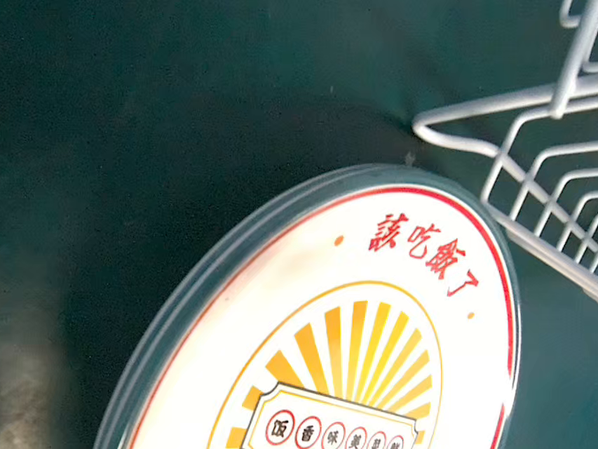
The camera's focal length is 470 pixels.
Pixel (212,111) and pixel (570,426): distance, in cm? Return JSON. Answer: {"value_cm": 37.0}
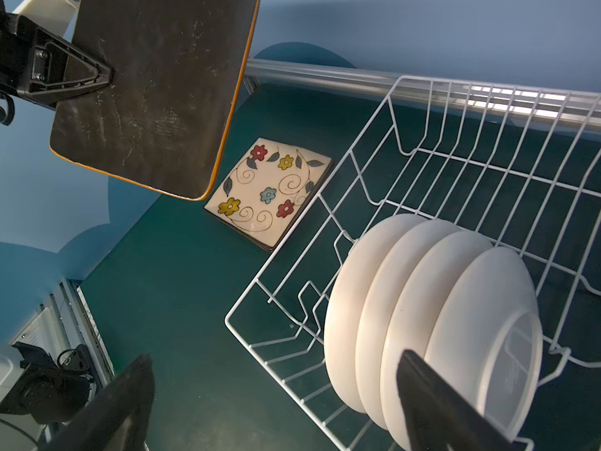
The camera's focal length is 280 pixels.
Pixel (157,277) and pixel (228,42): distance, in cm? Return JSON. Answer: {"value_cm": 49.2}
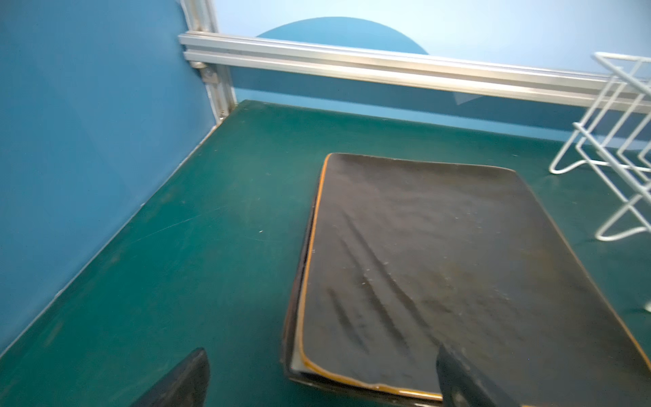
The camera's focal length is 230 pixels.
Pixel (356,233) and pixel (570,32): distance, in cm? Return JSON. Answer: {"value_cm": 38.6}
